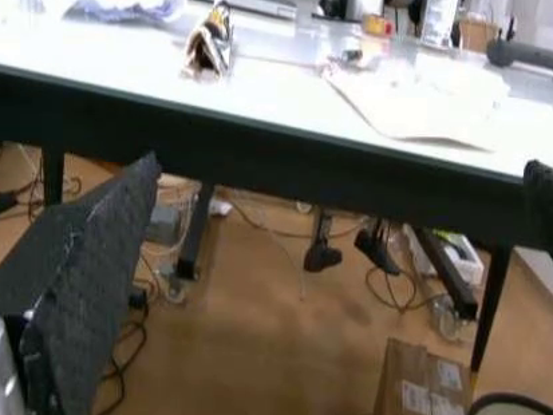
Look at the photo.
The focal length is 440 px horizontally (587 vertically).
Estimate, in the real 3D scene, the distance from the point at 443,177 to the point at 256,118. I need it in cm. 13.3
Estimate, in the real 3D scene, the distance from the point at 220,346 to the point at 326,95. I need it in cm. 106.2
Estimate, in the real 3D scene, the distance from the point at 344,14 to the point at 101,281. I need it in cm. 116.0
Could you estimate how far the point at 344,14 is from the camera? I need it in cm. 115.4
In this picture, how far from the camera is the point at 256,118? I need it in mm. 291
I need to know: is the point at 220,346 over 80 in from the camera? no
